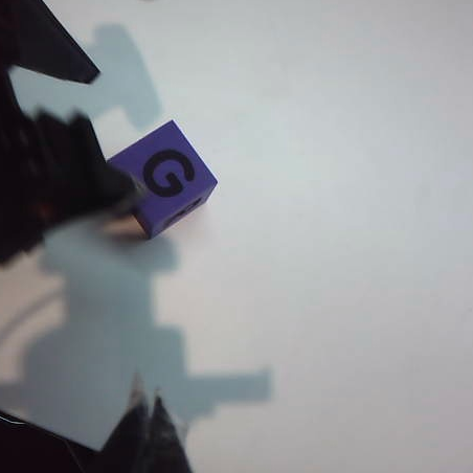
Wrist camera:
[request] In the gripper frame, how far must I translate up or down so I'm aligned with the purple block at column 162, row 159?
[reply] It's 4.1cm down in the gripper's frame.
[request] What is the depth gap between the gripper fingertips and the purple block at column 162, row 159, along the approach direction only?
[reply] The purple block at column 162, row 159: 21.0cm.
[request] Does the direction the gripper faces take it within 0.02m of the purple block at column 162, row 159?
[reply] No
